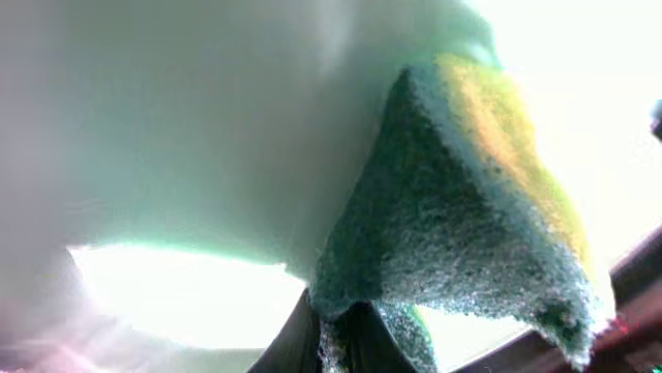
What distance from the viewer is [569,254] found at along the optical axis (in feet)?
0.34

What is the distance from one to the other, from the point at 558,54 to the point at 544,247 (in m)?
0.06

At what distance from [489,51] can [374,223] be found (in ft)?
0.19

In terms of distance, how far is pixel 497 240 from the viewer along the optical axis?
9.8 centimetres

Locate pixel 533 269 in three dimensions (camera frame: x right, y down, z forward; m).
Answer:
(0.060, 0.025, 0.101)

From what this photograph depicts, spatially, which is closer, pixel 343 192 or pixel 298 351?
pixel 298 351

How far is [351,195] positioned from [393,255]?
0.073ft

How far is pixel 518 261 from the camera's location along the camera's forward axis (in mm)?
100

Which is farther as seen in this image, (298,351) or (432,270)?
(432,270)

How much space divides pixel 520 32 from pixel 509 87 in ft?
0.05

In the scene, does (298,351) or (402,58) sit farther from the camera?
(402,58)

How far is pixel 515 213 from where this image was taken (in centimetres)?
9.6

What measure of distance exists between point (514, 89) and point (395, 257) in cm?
6.0

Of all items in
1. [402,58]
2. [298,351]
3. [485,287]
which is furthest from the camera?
[485,287]

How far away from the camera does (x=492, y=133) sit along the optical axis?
9.4 centimetres

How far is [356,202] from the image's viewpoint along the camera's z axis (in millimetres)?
101

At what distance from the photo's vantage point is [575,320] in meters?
0.11

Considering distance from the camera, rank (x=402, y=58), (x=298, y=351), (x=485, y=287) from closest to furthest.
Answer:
1. (x=298, y=351)
2. (x=402, y=58)
3. (x=485, y=287)

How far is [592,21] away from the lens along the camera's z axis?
9.1cm

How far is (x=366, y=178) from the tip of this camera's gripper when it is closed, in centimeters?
3.8

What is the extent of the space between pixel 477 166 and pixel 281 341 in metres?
0.07

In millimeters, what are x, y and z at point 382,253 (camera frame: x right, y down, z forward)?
(15, 20, 102)

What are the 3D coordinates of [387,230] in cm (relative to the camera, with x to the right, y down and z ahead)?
(1.6, 1.3, 10.0)

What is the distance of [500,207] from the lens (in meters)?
0.10

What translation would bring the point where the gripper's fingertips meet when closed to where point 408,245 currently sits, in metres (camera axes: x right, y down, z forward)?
(0.023, -0.016, 0.006)
